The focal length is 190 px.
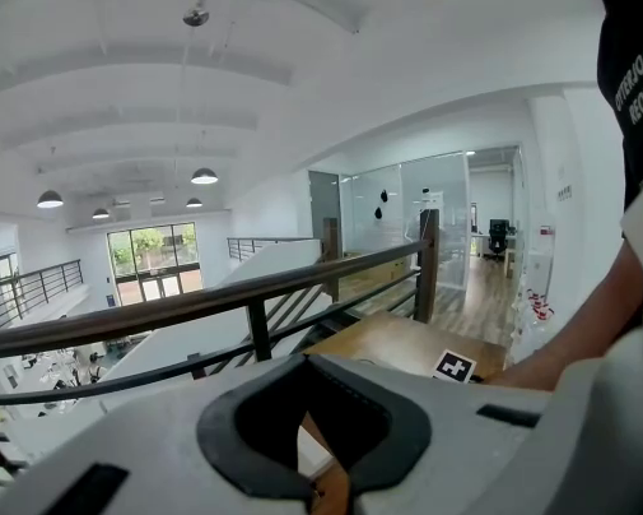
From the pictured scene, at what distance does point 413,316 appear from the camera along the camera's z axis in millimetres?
1717

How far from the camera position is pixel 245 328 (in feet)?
6.942

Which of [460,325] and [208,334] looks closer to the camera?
[208,334]

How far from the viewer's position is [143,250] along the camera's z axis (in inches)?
199.50

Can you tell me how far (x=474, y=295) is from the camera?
9.696ft

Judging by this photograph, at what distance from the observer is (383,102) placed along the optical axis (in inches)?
68.12

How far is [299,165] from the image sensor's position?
3056 millimetres

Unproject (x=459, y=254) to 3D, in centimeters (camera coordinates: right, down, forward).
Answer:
(256.8, -6.7, 322.3)

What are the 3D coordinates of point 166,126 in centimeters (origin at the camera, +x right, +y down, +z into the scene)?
(-330.1, -289.3, 293.6)

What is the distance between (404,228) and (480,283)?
2.040 meters

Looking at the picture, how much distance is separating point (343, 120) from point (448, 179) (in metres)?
2.295

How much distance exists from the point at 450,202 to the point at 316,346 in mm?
3722

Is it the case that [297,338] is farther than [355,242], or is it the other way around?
[355,242]

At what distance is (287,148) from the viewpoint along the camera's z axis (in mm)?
3158

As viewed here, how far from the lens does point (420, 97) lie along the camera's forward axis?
144.8 cm

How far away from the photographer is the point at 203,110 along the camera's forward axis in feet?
9.683

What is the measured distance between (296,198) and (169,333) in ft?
10.185

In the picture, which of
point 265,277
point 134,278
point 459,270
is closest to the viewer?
point 265,277

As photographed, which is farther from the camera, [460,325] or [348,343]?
[460,325]

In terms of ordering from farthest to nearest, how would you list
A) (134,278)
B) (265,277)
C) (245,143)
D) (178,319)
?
1. (134,278)
2. (245,143)
3. (265,277)
4. (178,319)

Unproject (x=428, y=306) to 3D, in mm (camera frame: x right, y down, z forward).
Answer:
(1098, 494, 1821)

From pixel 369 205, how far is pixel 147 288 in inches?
309.67

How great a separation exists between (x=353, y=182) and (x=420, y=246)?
368.0 cm
